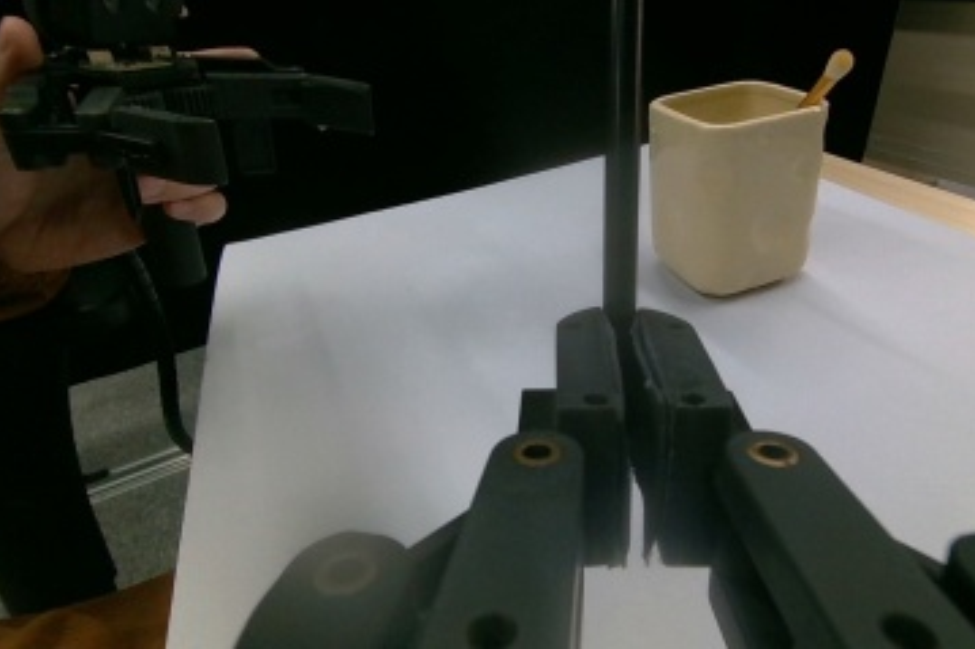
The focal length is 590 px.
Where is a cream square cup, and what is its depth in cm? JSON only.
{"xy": [734, 134], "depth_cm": 30.8}
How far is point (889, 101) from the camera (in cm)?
155.5
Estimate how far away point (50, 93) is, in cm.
22.6
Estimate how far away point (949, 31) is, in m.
1.371
